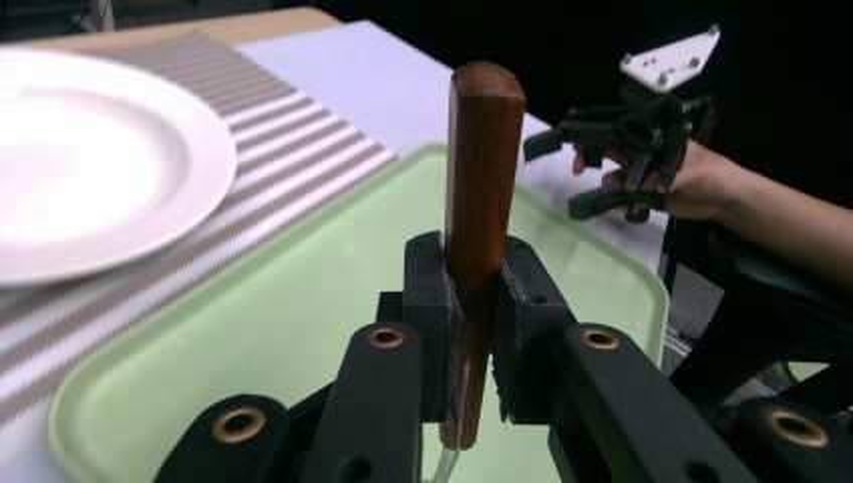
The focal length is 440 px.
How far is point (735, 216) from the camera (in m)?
0.403
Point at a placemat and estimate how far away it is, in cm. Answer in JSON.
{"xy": [306, 155], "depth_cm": 38.3}
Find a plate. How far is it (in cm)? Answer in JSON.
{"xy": [119, 151], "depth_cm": 30.5}
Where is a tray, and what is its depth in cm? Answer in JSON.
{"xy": [252, 337], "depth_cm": 24.8}
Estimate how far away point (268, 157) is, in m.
0.363
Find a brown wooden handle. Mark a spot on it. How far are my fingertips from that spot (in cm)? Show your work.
Where the fingertips would meet: pixel (463, 270), depth ≈ 11.4 cm
Brown wooden handle: pixel (487, 95), depth ≈ 7.0 cm
Forward = object depth − fingertip depth = 7.0 − 11.4 = -4.4 cm
Right of the fingertips ≈ 0.0 cm
Down from the fingertips ≈ -3.1 cm
Straight-line distance = √(forward² + right² + down²) = √((-4.4)² + 0.0² + (-3.1)²) = 5.4 cm
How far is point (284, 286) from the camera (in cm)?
27.8
